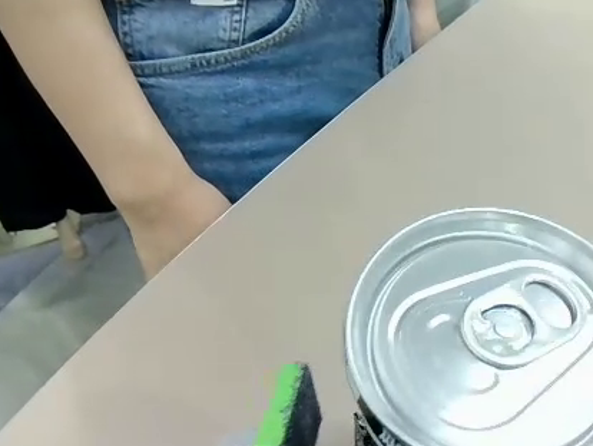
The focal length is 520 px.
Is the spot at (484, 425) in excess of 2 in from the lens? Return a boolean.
true

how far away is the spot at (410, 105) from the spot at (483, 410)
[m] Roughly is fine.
0.32 m

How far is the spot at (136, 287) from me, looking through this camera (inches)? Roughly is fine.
55 in

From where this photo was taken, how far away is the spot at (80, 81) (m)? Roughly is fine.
0.31 m

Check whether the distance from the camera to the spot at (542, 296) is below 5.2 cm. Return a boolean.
false

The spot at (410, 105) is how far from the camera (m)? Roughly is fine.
0.37 m

